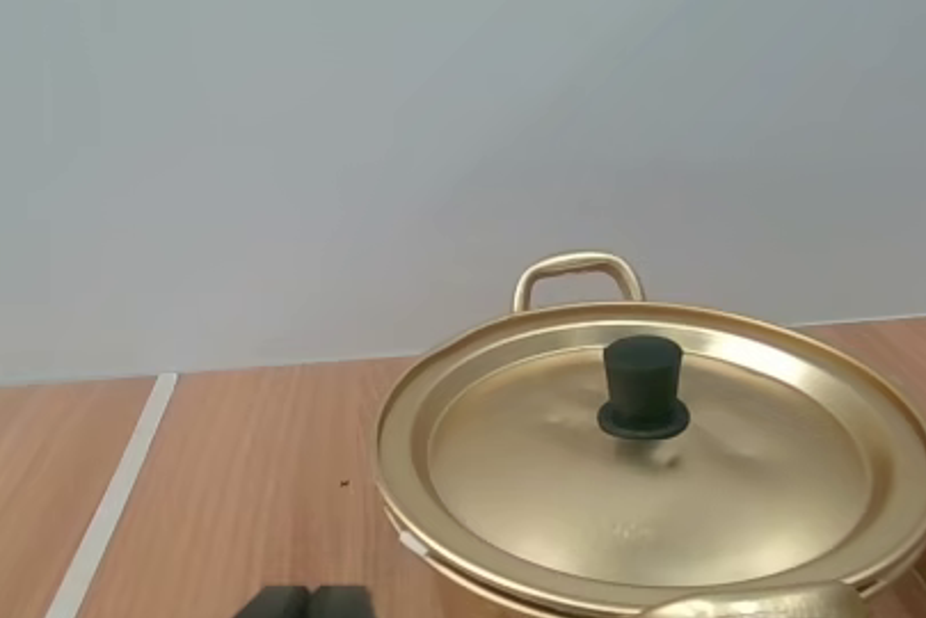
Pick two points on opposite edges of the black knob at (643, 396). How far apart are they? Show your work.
True size ≈ 3.2 cm
Edges: (643, 335), (643, 440)
Apparent size = 440 - 335 = 105 px
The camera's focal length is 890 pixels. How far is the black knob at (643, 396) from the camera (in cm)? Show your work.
Depth = focal length * true size / apparent size = 890 * 3.2 / 105 = 27.1 cm
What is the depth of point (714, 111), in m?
0.420
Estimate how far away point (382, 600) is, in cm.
32.9
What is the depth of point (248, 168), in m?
0.436
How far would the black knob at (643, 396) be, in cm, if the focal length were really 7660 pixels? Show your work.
Depth = focal length * true size / apparent size = 7660 * 3.2 / 105 = 233.4 cm
